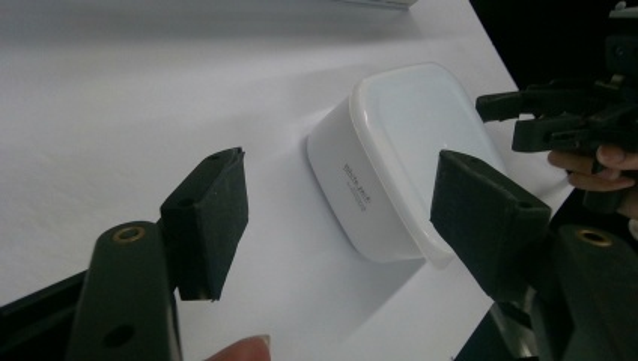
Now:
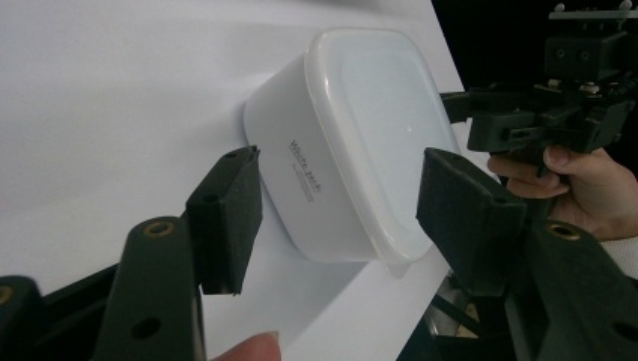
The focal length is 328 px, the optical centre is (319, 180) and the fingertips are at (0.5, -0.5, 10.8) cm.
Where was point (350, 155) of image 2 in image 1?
[391, 171]
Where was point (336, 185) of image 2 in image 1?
[381, 196]
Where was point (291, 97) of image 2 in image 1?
[340, 129]
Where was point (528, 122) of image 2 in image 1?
[574, 125]
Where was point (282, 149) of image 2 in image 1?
[338, 171]
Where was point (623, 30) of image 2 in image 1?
out of view
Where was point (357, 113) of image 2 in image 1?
[395, 137]
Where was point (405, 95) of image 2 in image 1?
[440, 115]
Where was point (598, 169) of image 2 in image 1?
out of view
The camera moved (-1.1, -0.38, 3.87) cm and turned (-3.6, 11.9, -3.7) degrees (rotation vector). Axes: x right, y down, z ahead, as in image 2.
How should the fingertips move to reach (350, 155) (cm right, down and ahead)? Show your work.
Same point in image 1: (391, 171)
Lens distortion: small
With the camera's turn undone = (391, 171) rotated by (3.6, -11.9, 3.7) degrees = (323, 153)
Disparity in x = 323 - 350 = -27 px
Pixels from centre = 323 - 319 = 4 px
Depth = (focal length × move right - pixels from centre × move ahead) / disparity = (328 × (-1.1) - 4 × 3.87) / (-27) = (-360.8 - 15.48) / (-27) = -376.28 / (-27) = 13.9 cm
Right of the camera = (x - centre x) × depth / focal length = (350 - 319) × 13.9 / 328 = 1.3 cm
Down from the camera = (y - centre y) × depth / focal length = (155 - 180) × 13.9 / 328 = -1.1 cm
Offset = (right, down, depth) - fingertips = (1.3, -1.1, 13.9) - (0.5, -0.5, 10.8) = (0.8, -0.6, 3.1) cm
Would closing now pinch that exact spot? no
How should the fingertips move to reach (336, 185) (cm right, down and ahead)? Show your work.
Same point in image 1: (381, 196)
Lens distortion: small
With the camera's turn undone = (381, 196) rotated by (3.6, -11.9, 3.7) degrees = (312, 177)
Disparity in x = 312 - 336 = -24 px
Pixels from centre = 312 - 319 = -7 px
Depth = (focal length × move right - pixels from centre × move ahead) / disparity = (328 × (-1.1) - (-7) × 3.87) / (-24) = (-360.8 - (-27.09)) / (-24) = -333.71 / (-24) = 13.9 cm
Right of the camera = (x - centre x) × depth / focal length = (336 - 319) × 13.9 / 328 = 0.7 cm
Down from the camera = (y - centre y) × depth / focal length = (185 - 180) × 13.9 / 328 = 0.2 cm
Offset = (right, down, depth) - fingertips = (0.7, 0.2, 13.9) - (0.5, -0.5, 10.8) = (0.2, 0.7, 3.1) cm
Would closing now pinch that exact spot? no
